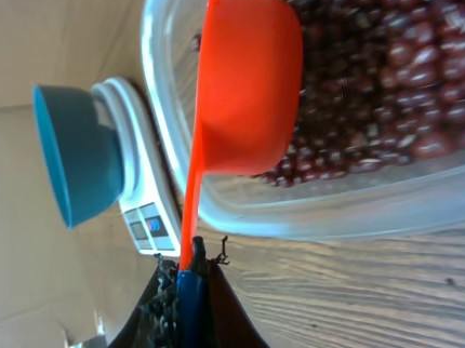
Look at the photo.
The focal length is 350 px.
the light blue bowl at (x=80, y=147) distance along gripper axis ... 23.5 centimetres.
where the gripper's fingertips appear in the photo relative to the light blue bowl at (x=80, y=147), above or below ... Below.
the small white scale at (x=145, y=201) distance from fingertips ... 30.4 centimetres.
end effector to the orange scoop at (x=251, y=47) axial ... 3.1 centimetres.
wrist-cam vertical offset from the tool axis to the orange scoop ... Up: 5.7 centimetres.
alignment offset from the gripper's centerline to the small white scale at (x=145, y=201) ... Left: 6.2 centimetres, down: 14.2 centimetres.
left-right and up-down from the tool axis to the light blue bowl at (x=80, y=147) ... Left: 11.6 centimetres, down: 6.4 centimetres.
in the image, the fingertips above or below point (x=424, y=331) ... Above.
